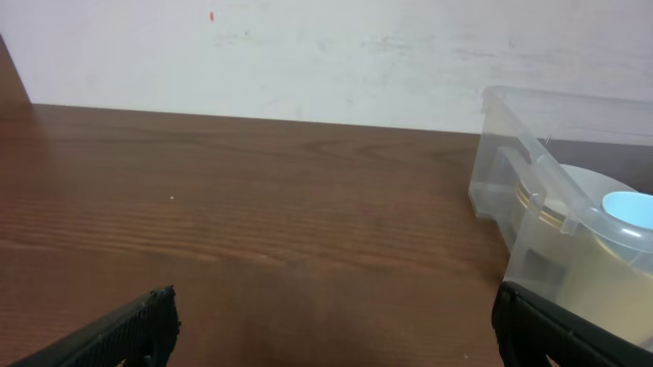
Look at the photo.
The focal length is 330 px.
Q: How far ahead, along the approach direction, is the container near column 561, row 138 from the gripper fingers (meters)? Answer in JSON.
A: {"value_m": 0.326}
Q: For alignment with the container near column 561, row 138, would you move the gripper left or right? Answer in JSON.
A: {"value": "right"}
